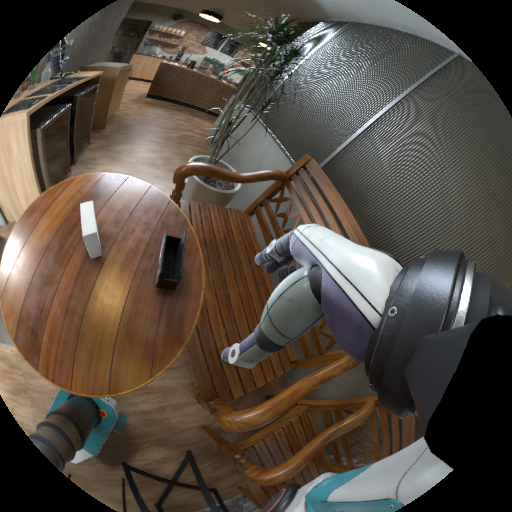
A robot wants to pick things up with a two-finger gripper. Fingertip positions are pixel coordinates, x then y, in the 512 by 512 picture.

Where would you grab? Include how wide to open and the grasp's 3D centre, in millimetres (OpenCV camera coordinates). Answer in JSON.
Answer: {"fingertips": [[79, 228], [99, 222]], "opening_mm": 56, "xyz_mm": [-390, -72, 276]}

